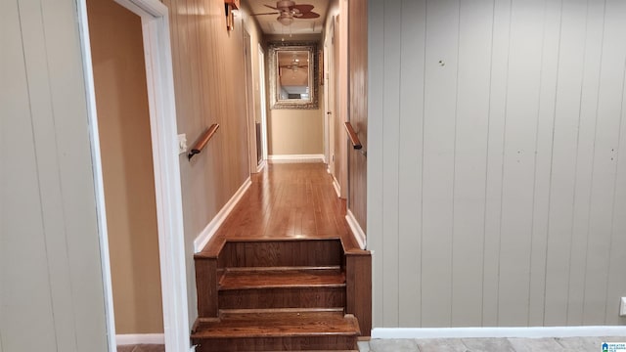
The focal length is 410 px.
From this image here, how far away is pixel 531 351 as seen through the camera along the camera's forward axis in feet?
8.00

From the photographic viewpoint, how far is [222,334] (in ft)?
7.86

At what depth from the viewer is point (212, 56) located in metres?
3.26

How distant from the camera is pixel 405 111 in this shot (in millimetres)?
2418

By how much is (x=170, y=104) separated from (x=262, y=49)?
547cm

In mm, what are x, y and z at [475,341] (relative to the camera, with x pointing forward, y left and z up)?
(2543, -1010, -1028)

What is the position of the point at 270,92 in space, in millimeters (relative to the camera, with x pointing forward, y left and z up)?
(7656, 795, 1562)

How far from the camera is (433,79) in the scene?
7.88 feet

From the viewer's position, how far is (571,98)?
7.97ft

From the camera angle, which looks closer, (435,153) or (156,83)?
(156,83)

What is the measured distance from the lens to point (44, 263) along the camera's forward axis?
1105 millimetres

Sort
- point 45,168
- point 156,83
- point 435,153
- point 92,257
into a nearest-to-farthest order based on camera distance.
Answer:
point 45,168 < point 92,257 < point 156,83 < point 435,153

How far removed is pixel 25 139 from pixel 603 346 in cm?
309

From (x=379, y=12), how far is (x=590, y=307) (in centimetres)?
226

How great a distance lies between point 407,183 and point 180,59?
1.52 m

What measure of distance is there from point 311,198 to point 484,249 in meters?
2.08

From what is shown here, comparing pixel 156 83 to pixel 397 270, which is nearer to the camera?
pixel 156 83

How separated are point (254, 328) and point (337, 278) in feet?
2.05

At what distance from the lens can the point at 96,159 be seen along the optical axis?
4.51 feet

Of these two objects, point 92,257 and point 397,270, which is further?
point 397,270

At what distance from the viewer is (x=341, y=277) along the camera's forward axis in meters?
2.72

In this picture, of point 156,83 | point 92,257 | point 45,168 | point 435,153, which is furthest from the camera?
point 435,153

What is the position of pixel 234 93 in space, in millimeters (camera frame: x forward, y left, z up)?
(4254, 817, 858)
